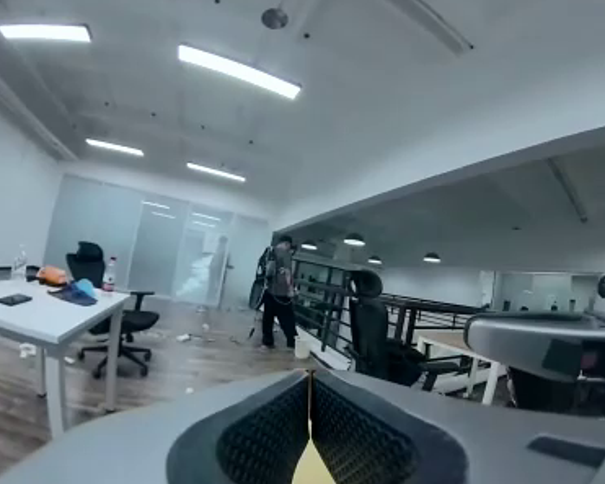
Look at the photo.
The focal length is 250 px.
**Of the point at <149, 346> and the point at <211, 145>, which one is farther from the camera?**
point at <211, 145>

**What distance separates the point at <88, 339> from the camera? Give it in meters. Round it. Number only.**
2.0

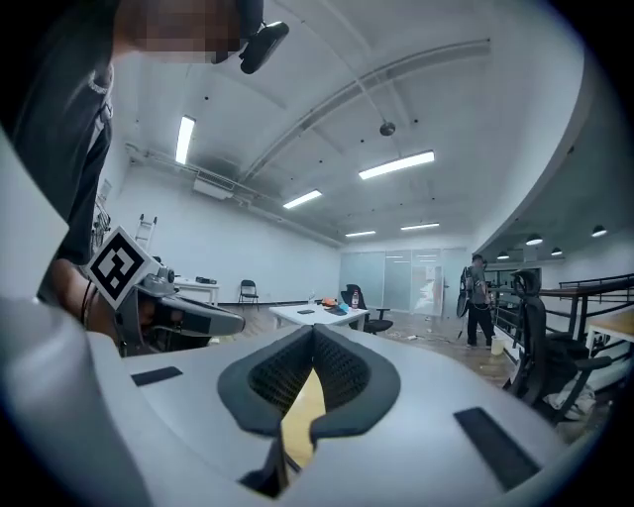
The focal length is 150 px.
**Of the point at <355, 168> and the point at <347, 316>, which one is farther from the camera?**
point at <355, 168>

**What distance separates the point at <419, 191> from the camera? Give it in meters. Round it. Number only.**
3.7

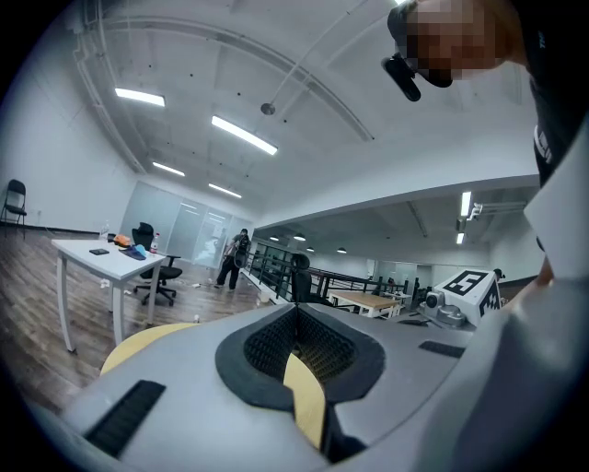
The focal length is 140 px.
**Of the point at <190, 236> and the point at <300, 295>, which one is farther from the camera?**
point at <190, 236>

**What distance separates the point at <298, 151> from the camera? Give it in meters. Round it. Number only.**
3.2

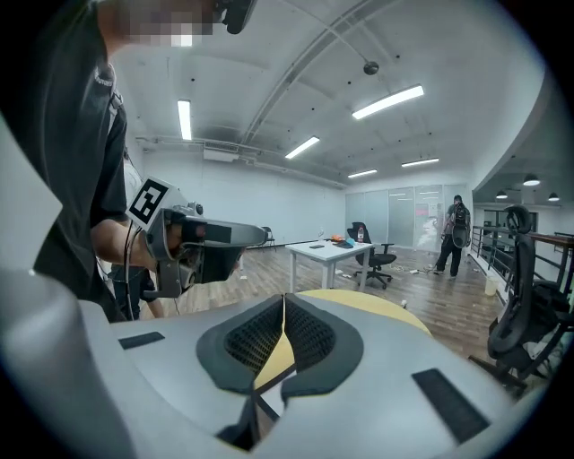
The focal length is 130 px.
**Of the point at <197, 226> and the point at <317, 221>, which one is farther from the camera?**
point at <317, 221>

**What distance separates the point at <224, 291> from the camera? Give it in meters. Round it. Number only.**
1.8

